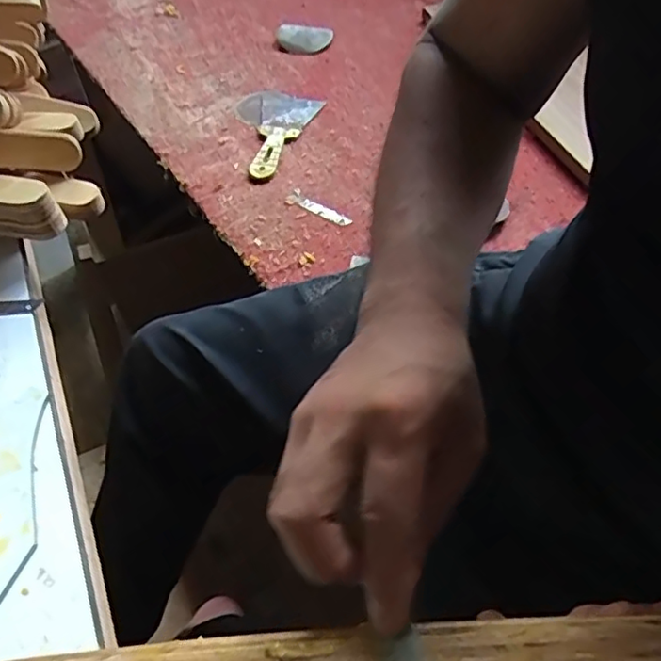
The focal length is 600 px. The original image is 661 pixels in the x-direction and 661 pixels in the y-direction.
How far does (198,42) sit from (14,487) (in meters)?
0.858

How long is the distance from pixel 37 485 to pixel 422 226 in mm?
370

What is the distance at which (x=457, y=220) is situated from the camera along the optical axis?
0.339 m

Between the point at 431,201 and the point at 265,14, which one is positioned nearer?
the point at 431,201

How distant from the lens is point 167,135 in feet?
2.902

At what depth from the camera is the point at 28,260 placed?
0.645 meters

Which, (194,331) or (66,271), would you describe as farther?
(66,271)

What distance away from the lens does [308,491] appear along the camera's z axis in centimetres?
23.0

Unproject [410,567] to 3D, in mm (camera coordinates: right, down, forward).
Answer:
(31, 93, 234)

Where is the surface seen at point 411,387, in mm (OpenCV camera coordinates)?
(33, 23, 243)

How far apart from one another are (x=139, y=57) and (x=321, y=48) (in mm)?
311

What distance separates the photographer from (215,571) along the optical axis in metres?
1.179

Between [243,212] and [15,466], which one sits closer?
[15,466]

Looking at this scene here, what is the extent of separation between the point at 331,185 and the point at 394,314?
21.59 inches

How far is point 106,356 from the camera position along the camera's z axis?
4.586 ft

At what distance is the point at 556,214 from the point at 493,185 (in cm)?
43.4

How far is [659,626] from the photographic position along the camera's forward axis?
239mm

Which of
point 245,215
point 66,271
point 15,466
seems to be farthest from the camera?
point 66,271

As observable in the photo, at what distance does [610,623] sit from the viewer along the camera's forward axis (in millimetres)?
240

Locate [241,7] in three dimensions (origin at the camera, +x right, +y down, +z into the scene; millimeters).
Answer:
(-170, -619, 1144)

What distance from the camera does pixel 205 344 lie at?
0.520 metres

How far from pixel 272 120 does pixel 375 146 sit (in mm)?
160

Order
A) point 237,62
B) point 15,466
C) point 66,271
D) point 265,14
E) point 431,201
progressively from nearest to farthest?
point 431,201, point 15,466, point 237,62, point 265,14, point 66,271
